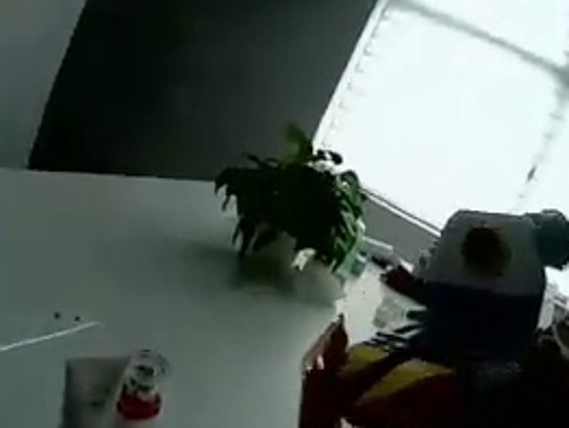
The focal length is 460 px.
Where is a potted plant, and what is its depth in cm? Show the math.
Location: (296, 203)
Edges: (260, 157), (336, 271)
Apparent size = sqrt((336 - 260)^2 + (271 - 157)^2) = 137 px
Physical size ≈ 35.2 cm
Distance from the camera = focal length * physical size / apparent size = 460 * 35.2 / 137 = 118.2 cm
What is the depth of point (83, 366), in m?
0.30
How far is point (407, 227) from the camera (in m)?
2.51
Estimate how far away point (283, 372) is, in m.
0.76
